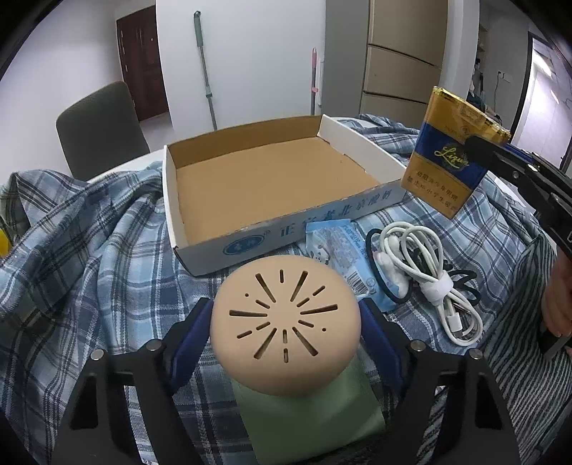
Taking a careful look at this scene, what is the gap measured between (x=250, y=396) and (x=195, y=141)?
28.0 cm

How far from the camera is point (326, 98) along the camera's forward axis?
1.151 metres

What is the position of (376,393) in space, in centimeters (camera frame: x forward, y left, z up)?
(10.5, -5.7, -9.5)

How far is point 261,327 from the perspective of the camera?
102 millimetres

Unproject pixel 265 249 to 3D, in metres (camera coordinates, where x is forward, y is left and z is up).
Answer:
(0.172, 0.016, -0.007)

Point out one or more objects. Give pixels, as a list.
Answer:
- doorway [543, 103]

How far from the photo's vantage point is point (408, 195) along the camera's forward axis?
23.9cm

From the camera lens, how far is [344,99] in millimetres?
972

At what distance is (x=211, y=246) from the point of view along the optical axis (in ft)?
0.467

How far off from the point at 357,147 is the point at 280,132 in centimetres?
11.3

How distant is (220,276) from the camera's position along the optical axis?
0.169 m

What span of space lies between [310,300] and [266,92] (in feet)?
4.492

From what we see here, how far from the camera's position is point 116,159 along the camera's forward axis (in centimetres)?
70.5

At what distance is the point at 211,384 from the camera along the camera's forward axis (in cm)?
11.4

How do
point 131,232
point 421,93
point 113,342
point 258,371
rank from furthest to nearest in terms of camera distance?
point 421,93 → point 131,232 → point 113,342 → point 258,371

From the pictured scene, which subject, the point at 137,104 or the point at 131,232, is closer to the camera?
the point at 131,232

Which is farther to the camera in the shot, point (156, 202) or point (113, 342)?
point (156, 202)

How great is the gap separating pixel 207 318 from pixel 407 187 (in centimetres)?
16.6
